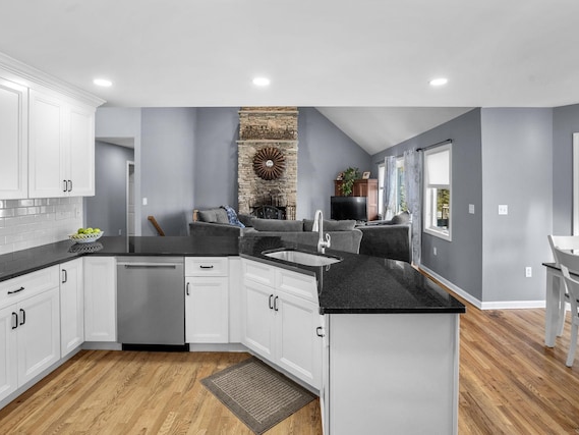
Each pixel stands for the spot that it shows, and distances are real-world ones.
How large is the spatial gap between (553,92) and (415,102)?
1.27m

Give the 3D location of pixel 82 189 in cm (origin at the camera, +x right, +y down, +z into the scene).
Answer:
(-193, -26, 343)

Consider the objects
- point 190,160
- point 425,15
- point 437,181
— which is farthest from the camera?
point 190,160

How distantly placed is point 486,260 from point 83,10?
14.1 feet

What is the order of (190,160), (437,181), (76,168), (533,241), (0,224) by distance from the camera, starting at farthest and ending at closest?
(190,160), (437,181), (533,241), (76,168), (0,224)

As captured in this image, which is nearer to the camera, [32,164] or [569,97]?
[32,164]

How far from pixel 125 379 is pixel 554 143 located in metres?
4.91

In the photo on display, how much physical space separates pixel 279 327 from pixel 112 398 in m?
1.17

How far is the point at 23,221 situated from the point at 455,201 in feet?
15.6

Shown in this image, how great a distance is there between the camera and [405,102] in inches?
147

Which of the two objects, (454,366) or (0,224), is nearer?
(454,366)

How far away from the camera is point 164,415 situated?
2.20 m

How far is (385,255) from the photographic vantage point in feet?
17.8

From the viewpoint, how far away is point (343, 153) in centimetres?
933

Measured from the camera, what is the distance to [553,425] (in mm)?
2017

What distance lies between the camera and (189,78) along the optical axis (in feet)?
10.2

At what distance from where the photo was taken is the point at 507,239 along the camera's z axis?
13.4ft

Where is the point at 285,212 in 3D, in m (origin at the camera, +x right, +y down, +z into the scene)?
(-0.09, -0.13, 8.75)

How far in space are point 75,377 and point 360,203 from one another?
6.69 meters

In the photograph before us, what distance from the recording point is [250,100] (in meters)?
3.77

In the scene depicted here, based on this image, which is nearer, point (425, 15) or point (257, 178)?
point (425, 15)

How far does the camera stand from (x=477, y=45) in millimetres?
2310

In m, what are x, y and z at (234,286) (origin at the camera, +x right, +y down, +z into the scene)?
(-0.44, 0.56, 2.93)
